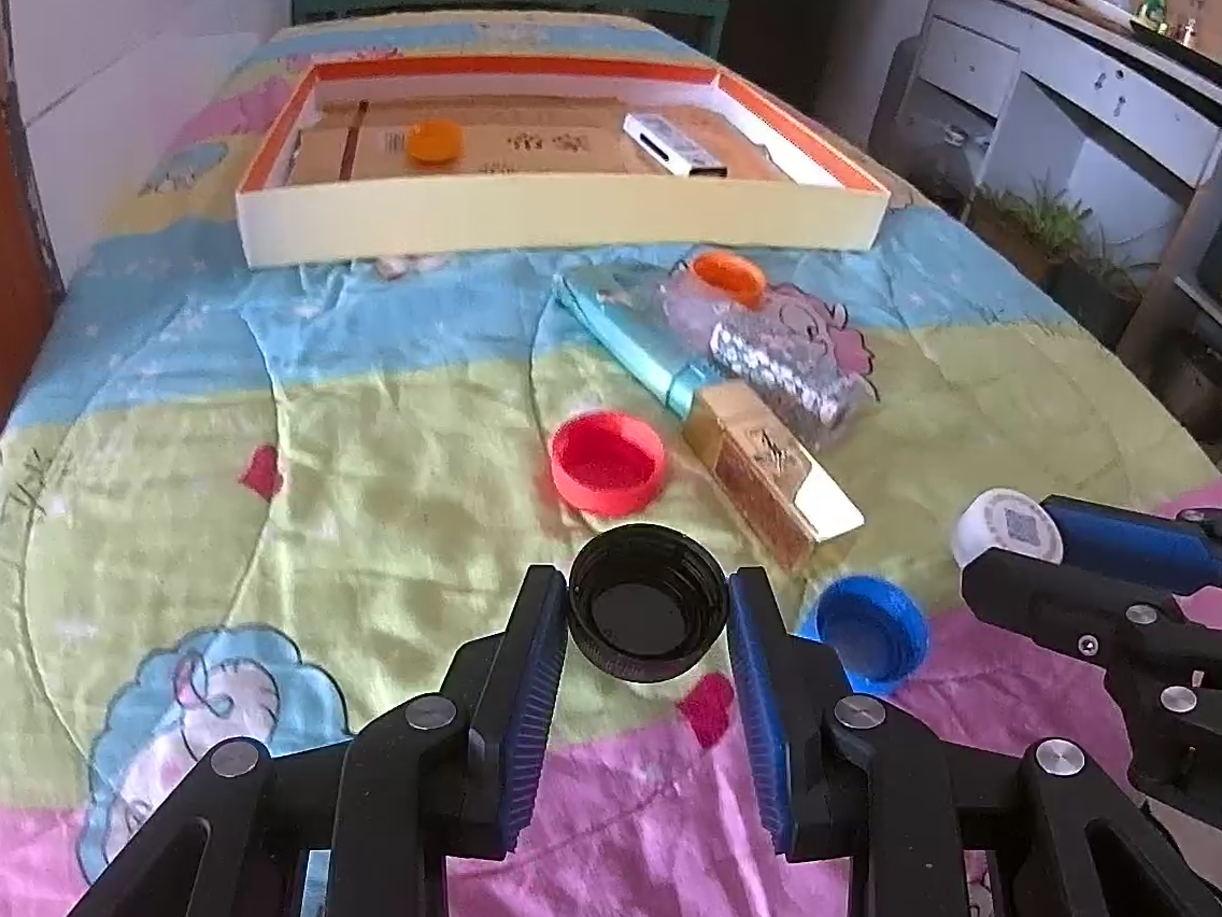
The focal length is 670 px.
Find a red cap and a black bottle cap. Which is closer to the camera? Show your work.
Red cap: at (607, 455), depth ~ 18.7 cm
Black bottle cap: at (649, 596), depth ~ 12.8 cm
Compare the depths: 12.8 < 18.7
Answer: black bottle cap
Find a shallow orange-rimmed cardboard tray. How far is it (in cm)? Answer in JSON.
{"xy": [343, 202], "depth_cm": 22.8}
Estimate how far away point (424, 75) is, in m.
0.396
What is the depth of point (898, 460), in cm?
20.8
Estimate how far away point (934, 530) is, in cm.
18.7
